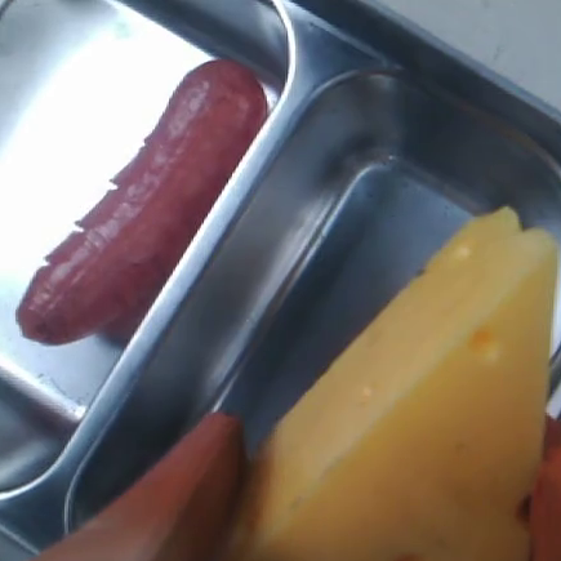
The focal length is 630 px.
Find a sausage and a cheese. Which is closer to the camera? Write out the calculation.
Sausage: pixel (101, 280), depth: about 17.3 cm
Cheese: pixel (387, 489), depth: about 8.4 cm
Depths: 8.4 < 17.3
Answer: cheese
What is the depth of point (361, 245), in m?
0.199
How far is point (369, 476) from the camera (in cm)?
8.3
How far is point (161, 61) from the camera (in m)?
0.201
